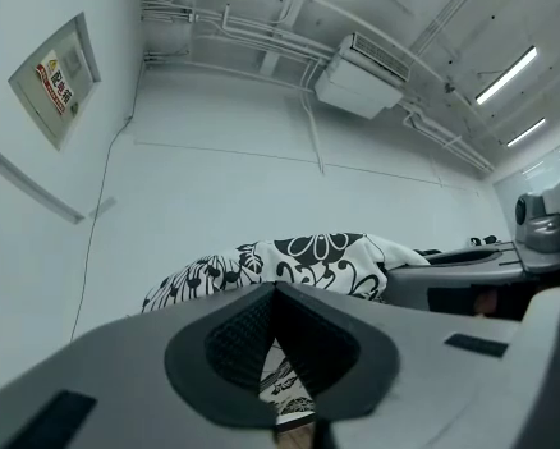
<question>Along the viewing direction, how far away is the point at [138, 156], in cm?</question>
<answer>107.1 centimetres</answer>
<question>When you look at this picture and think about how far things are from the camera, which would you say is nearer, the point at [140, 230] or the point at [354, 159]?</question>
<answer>the point at [140, 230]</answer>
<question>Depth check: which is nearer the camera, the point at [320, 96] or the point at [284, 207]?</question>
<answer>the point at [284, 207]</answer>
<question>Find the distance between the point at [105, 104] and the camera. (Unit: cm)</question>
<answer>83.5 centimetres</answer>
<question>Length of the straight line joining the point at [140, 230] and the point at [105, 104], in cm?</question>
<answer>89.5 centimetres</answer>
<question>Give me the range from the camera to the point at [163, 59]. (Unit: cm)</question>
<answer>111.7 centimetres</answer>
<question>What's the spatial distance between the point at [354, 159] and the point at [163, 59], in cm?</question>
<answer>203.9 centimetres</answer>
